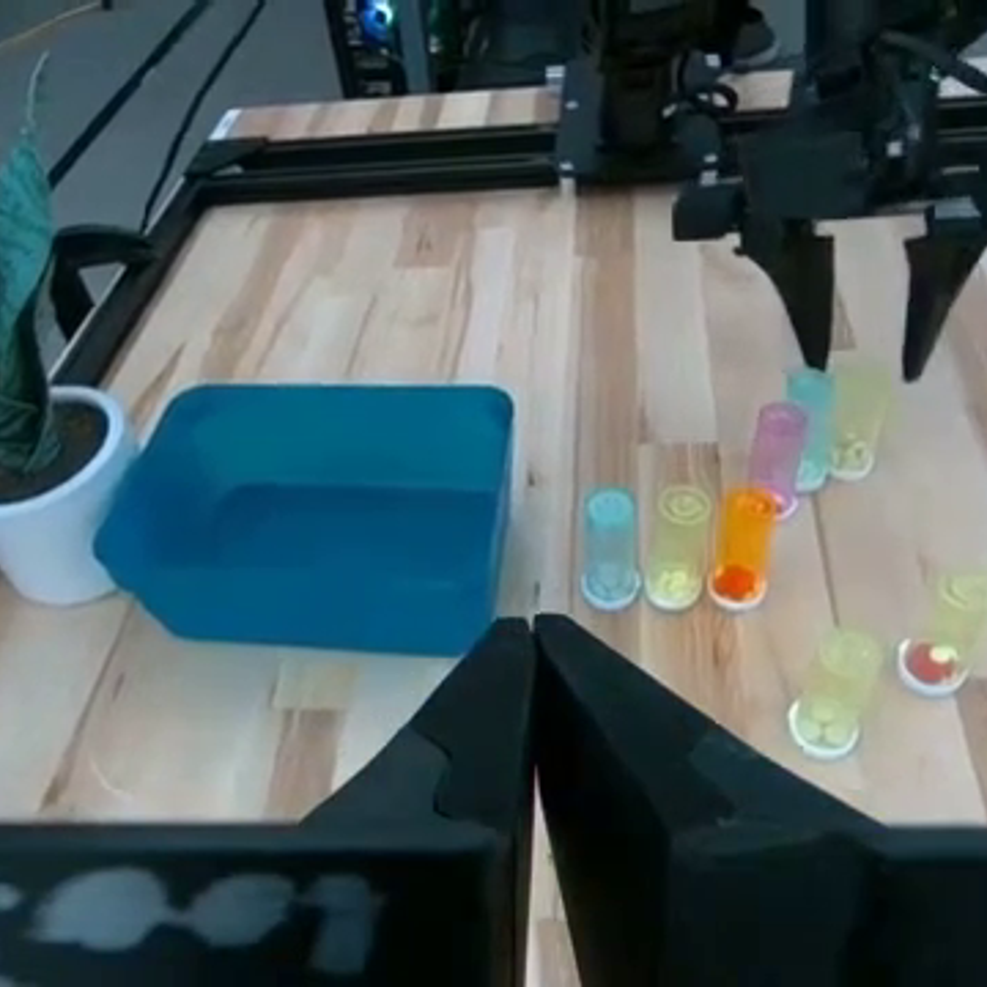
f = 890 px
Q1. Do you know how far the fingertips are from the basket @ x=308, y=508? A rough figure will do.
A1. 39 centimetres.

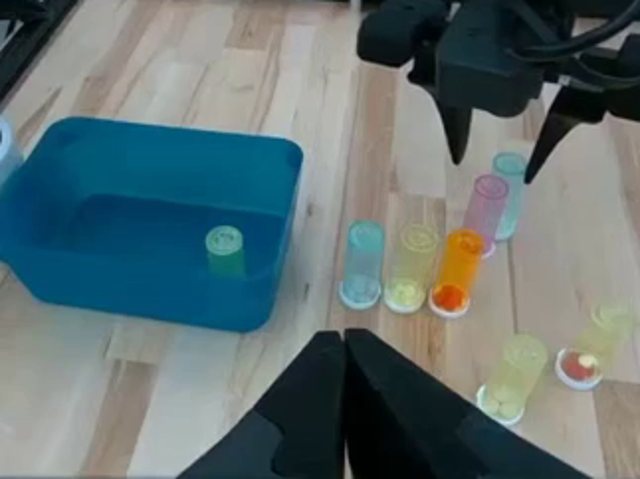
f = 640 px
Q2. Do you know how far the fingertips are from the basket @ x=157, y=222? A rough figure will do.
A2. 38 centimetres.

